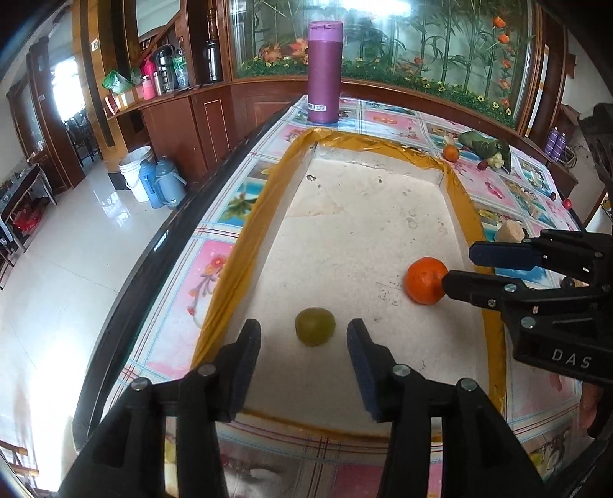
Input: How far away from the viewer does the orange @ (425, 280) sit?
[a] 147 millimetres [b] 275 millimetres [c] 79 millimetres [d] 512 millimetres
Output: [a] 147 millimetres
Input: the depth at the green fruit @ (314, 326)?
[a] 45 millimetres [b] 138 millimetres [c] 65 millimetres [d] 95 millimetres
Output: [b] 138 millimetres
Input: Guess how far the tall purple bottle @ (325, 73) is from the lens.
[a] 317 millimetres [b] 150 millimetres [c] 71 millimetres
Output: [a] 317 millimetres
Input: depth of the point at (207, 166) relative to the point at (271, 383), how much more
[a] 1209 millimetres [b] 1940 millimetres
Output: [a] 1209 millimetres
Input: 3000 millimetres: is the point at (154, 208) farther than that from the camera?
[a] No [b] Yes
Output: [a] No
Input: Along the viewing direction, how far away is the point at (191, 253)?
[a] 138 millimetres [b] 196 millimetres
Output: [b] 196 millimetres
Input: Distance between the point at (154, 208) and the green fruit @ (314, 326) please
[a] 1148 millimetres [b] 1760 millimetres [c] 2697 millimetres
Output: [b] 1760 millimetres
Input: distance camera the point at (483, 302)
[a] 97 millimetres [b] 57 millimetres
Output: [a] 97 millimetres
